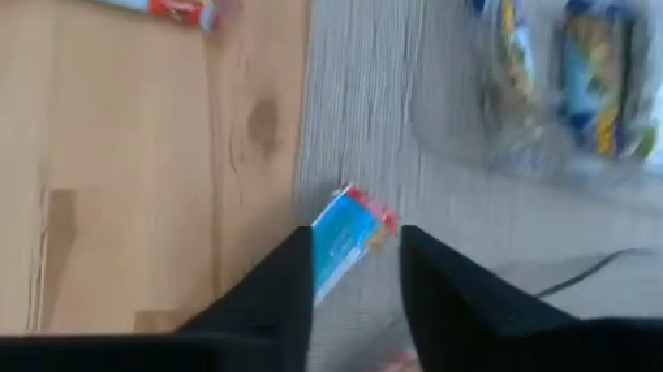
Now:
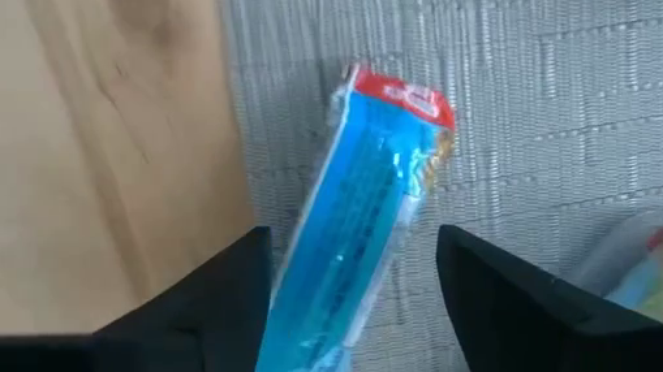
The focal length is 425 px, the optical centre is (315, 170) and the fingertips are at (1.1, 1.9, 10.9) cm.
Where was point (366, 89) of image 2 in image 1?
[352, 195]
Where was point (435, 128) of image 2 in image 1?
[381, 223]
